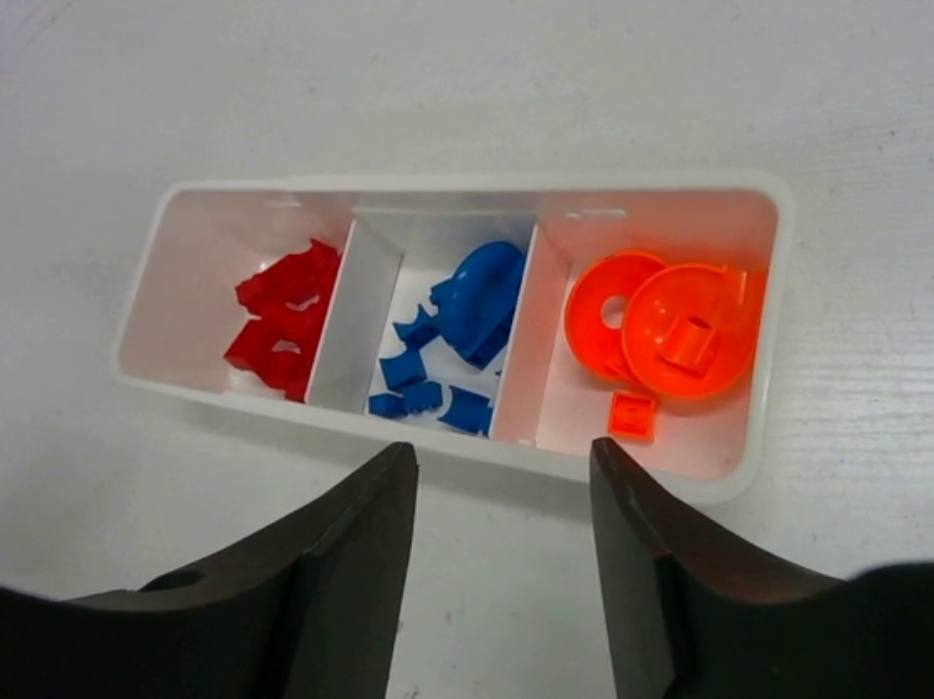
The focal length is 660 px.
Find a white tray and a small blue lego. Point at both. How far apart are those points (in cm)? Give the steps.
White tray: pixel (402, 232), depth ≈ 28.3 cm
Small blue lego: pixel (402, 369), depth ≈ 28.3 cm
Difference in the image plane ≈ 5.9 cm
Depth difference = 28.3 − 28.3 = 0.0 cm
Straight-line distance = √(difference in the image plane² + depth difference²) = √(5.9² + 0.0²) = 5.9 cm
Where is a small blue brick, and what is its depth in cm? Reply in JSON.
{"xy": [420, 397], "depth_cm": 28.0}
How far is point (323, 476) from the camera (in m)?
0.304
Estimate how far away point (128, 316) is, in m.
0.296
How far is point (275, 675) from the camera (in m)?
0.067
